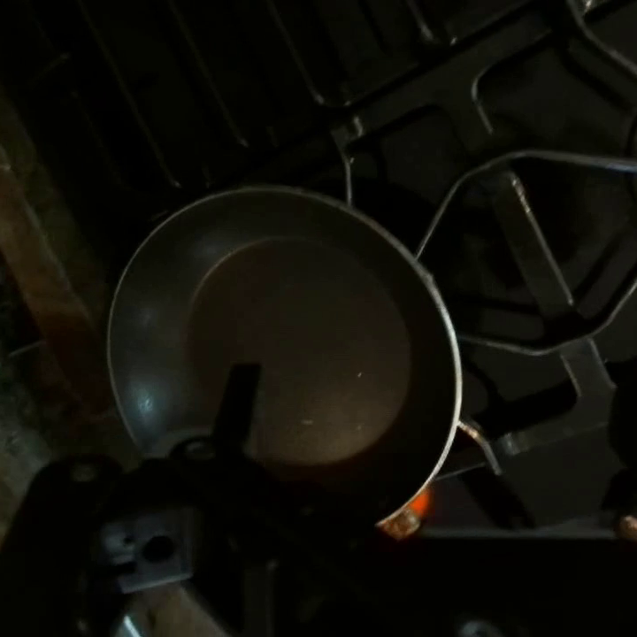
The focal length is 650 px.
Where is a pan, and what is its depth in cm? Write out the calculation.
Pixel: (299, 336)
Opposite edges: (115, 288), (461, 393)
Span in the image = sqrt((461 - 115)**2 + (393 - 288)**2) = 362 px
Real span ~ 20.2 cm
Distance = focal length * real span / span in the image = 650 * 20.2 / 362 = 36.3 cm
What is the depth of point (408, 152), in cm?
38.2
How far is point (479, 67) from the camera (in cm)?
34.6
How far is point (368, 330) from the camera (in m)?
0.367
